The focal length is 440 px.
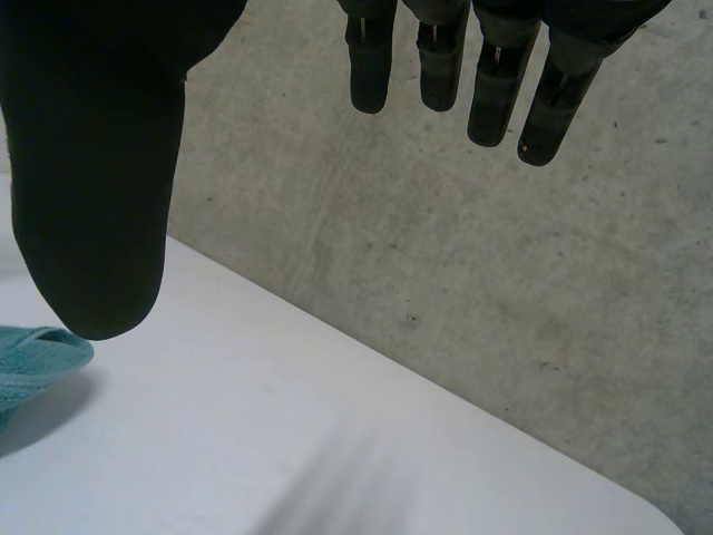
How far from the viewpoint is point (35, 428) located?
0.327 m

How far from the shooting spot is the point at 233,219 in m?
0.784

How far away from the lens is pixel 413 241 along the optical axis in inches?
26.92

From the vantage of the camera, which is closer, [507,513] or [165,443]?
[165,443]

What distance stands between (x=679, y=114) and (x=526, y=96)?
18.7cm

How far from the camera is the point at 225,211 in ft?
2.584

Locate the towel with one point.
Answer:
(33, 356)

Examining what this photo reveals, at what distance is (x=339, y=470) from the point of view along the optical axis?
0.417 meters

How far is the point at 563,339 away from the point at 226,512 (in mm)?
506

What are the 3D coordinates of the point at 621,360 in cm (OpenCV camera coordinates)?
(37.4, 13.5, 60.7)

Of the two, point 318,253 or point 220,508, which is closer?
point 220,508

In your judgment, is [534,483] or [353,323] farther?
[353,323]

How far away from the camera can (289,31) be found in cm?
71.1

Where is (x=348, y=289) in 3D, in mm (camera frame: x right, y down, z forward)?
(-7, 42, 728)

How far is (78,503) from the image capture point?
28.8 cm

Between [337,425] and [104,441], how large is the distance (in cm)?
23.2

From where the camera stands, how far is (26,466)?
29.8 centimetres

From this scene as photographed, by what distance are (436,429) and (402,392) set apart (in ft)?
0.241
